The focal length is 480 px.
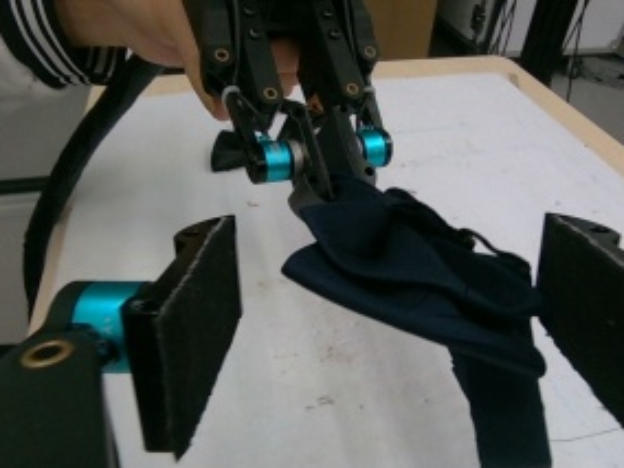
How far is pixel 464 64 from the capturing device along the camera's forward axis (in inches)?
26.92

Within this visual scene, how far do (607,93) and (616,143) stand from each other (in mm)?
1936

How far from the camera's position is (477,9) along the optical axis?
78.26 inches

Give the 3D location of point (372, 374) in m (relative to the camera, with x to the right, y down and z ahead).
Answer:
(0.037, 0.085, 0.289)

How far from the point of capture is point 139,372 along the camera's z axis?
0.233ft

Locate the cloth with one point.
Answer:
(411, 266)

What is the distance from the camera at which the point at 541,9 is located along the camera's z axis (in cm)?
125.8

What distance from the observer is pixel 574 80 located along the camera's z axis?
2192mm

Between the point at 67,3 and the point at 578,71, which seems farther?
the point at 578,71

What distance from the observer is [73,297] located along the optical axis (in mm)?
78

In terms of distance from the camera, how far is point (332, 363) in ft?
0.97

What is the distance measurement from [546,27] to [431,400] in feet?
4.32

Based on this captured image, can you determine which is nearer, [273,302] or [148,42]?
[148,42]

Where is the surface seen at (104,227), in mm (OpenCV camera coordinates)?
(-163, -5, 386)

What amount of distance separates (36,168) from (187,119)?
1.24 m

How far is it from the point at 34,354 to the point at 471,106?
56.5cm

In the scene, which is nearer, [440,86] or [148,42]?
[148,42]

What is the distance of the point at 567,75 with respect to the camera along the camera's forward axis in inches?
87.28
